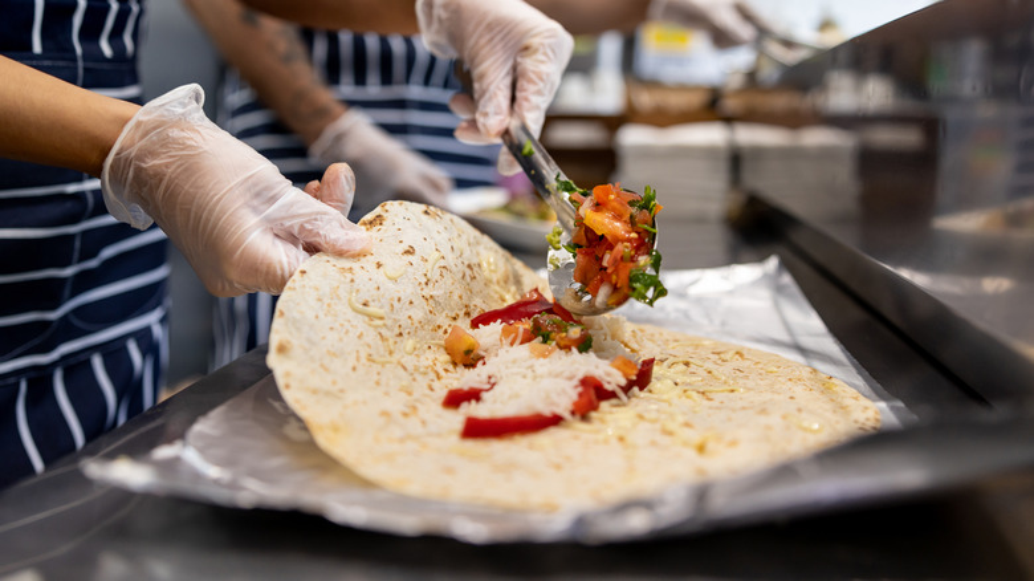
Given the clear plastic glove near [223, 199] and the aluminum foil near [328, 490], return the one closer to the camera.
the aluminum foil
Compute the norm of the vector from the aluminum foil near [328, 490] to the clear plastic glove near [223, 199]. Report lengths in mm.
187 millimeters
